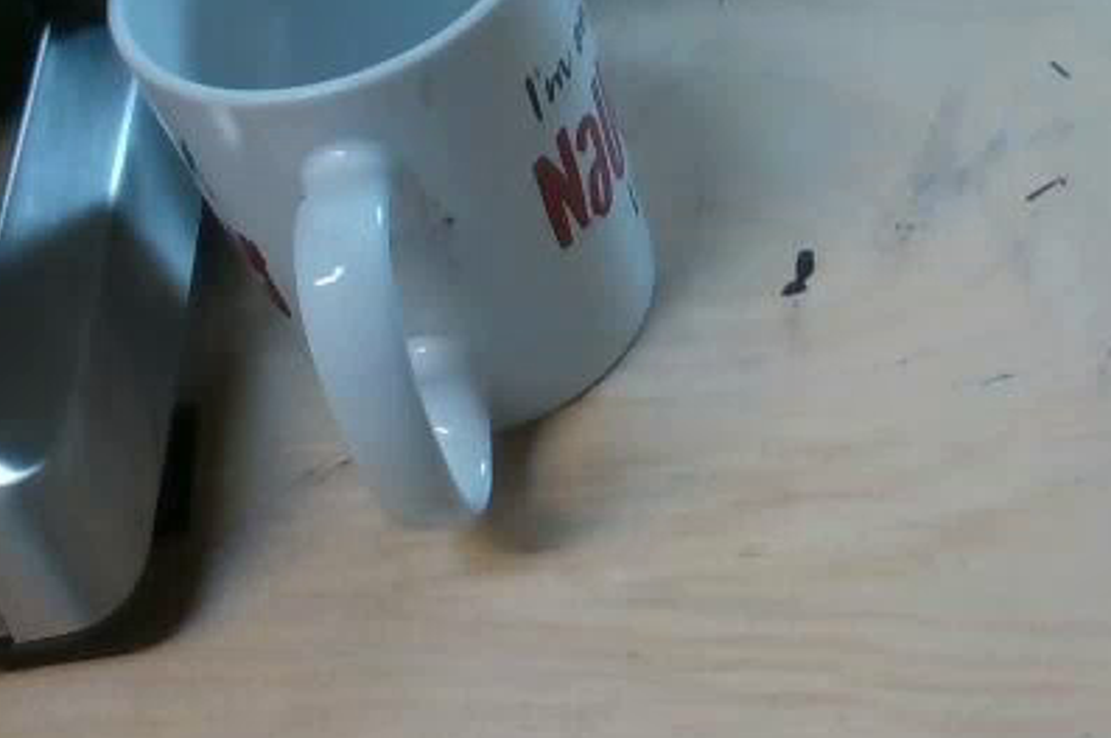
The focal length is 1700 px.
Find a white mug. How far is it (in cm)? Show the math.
Position in the image: (404, 152)
Opposite edges: (246, 245), (594, 42)
Span in the image = √((594 - 246)² + (245 - 42)²) = 403 px
Actual span ≈ 7.5 cm
Distance = focal length · actual span / span in the image = 1700 · 7.5 / 403 = 31.6 cm
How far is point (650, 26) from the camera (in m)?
0.42
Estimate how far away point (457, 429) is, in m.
0.32
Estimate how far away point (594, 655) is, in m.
0.33
